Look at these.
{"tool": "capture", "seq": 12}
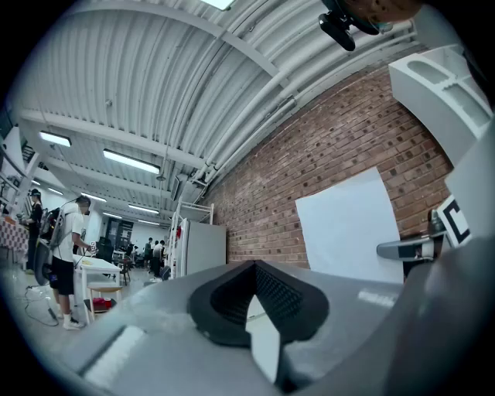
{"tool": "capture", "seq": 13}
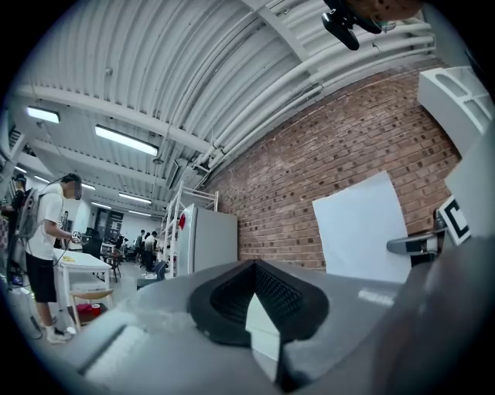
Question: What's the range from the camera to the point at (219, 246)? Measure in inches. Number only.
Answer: 43.3

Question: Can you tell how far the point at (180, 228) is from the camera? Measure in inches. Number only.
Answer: 45.6

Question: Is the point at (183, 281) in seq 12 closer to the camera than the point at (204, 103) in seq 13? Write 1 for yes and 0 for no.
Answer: 1

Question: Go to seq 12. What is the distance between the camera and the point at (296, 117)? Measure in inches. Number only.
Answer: 41.6

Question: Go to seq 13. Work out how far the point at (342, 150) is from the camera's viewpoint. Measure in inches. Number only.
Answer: 28.4

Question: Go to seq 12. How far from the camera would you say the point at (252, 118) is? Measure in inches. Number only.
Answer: 48.6

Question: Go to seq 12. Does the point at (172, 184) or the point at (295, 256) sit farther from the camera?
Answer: point at (172, 184)

